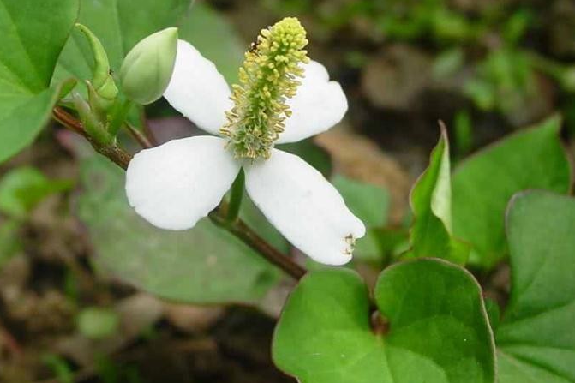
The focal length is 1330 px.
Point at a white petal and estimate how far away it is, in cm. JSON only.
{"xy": [303, 207], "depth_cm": 17.1}
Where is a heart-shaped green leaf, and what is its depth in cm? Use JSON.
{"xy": [398, 356], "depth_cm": 17.6}
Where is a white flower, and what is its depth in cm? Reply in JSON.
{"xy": [267, 181], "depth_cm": 17.4}
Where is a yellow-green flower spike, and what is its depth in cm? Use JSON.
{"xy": [266, 89], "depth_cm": 16.7}
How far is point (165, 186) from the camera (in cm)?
16.4
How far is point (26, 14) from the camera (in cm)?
16.6
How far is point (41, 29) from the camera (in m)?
0.165
